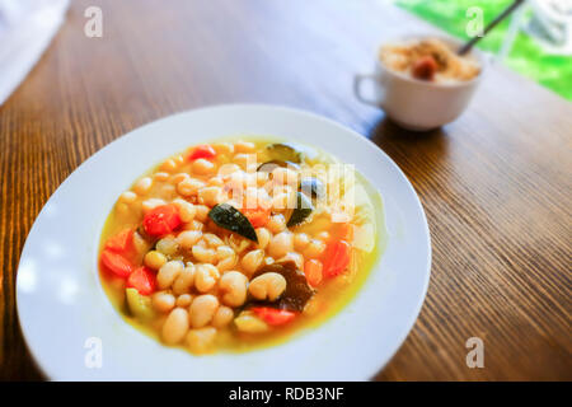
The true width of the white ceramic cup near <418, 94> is four inches.
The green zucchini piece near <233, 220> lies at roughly fourteen inches from the camera.
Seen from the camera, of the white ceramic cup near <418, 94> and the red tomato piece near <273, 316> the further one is the white ceramic cup.
